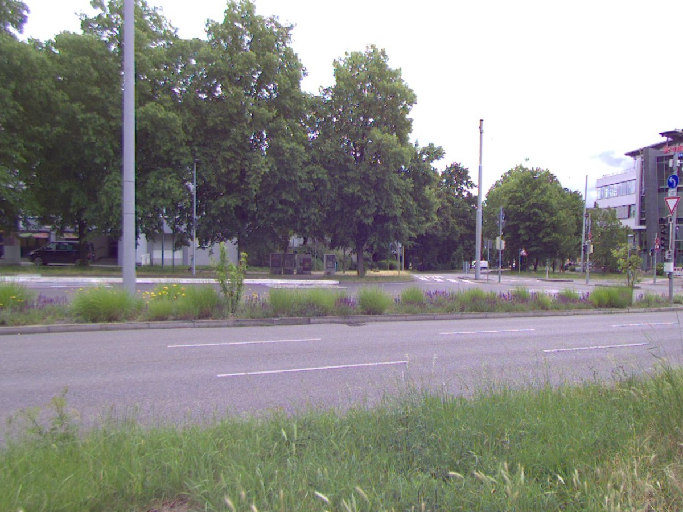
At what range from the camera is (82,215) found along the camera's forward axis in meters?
37.6

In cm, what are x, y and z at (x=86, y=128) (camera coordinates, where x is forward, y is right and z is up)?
(2829, -1253, 601)

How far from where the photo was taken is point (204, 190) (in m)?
33.4

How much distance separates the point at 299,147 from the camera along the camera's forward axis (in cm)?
3133

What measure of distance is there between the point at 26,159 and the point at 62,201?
3.00 m

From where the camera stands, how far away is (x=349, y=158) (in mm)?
39824

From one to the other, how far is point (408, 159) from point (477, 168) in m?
8.68

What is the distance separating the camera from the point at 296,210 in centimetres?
3323

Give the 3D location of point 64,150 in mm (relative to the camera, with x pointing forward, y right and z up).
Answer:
(29967, -14464, 5279)

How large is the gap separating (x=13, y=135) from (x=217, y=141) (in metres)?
9.74

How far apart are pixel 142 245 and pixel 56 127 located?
78.5ft

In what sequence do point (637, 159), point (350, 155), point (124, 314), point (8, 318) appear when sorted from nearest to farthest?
point (8, 318), point (124, 314), point (350, 155), point (637, 159)

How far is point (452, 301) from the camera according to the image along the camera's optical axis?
17.5 meters

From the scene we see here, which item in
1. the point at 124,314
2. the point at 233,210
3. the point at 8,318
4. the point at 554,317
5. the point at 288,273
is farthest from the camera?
the point at 288,273

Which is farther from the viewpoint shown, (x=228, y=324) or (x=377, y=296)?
(x=377, y=296)

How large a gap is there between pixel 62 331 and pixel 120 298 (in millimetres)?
1930

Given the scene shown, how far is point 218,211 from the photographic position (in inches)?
1273

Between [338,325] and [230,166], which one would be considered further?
[230,166]

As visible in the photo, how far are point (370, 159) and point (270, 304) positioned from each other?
2300cm

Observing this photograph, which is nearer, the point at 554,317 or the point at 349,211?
the point at 554,317

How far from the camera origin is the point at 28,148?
28.2 meters

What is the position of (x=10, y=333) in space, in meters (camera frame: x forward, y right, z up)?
(11.29, -6.52, -1.47)

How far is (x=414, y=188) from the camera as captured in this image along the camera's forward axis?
36.6 m
